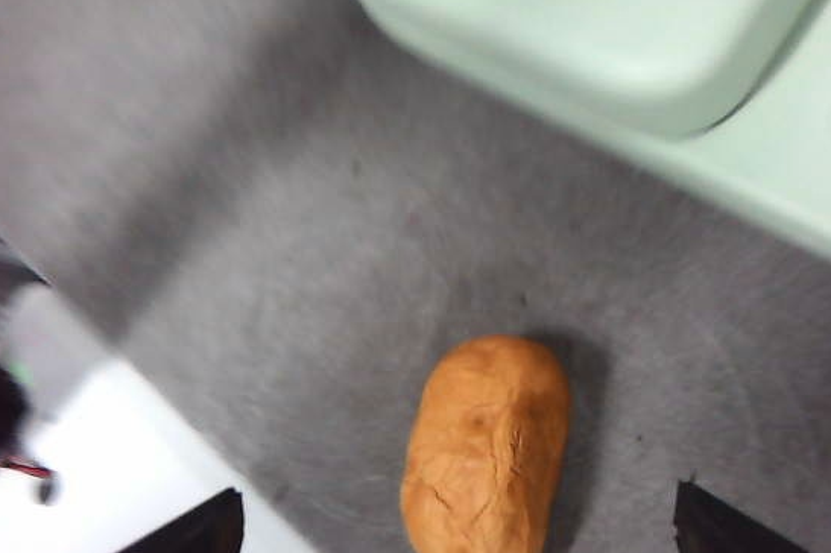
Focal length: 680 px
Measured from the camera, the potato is 23 cm away.
